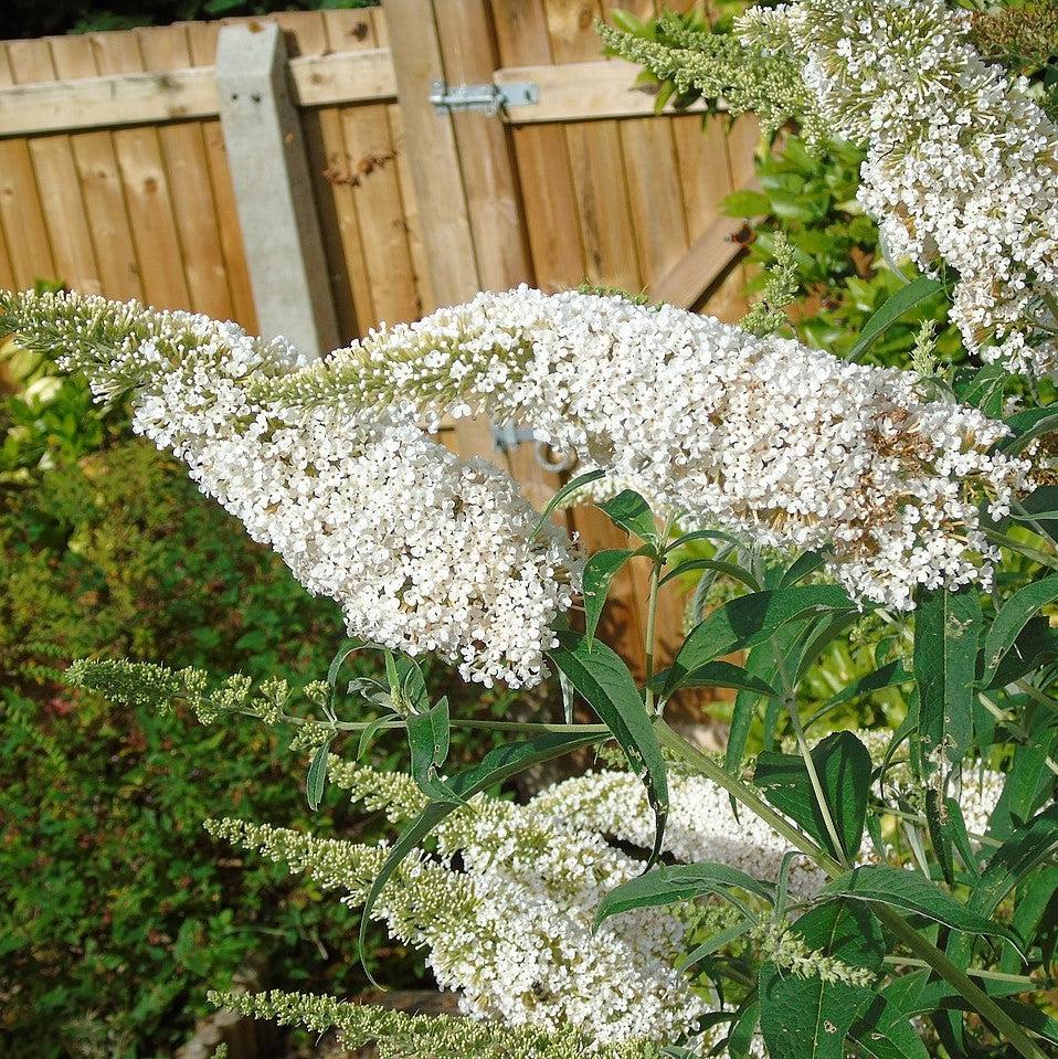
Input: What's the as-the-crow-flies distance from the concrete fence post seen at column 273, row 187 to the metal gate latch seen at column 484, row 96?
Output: 0.35m.
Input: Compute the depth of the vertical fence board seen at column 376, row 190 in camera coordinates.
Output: 2.75m.
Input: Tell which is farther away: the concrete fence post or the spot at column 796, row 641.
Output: The concrete fence post.
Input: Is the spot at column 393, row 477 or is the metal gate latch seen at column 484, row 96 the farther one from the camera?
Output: The metal gate latch seen at column 484, row 96.
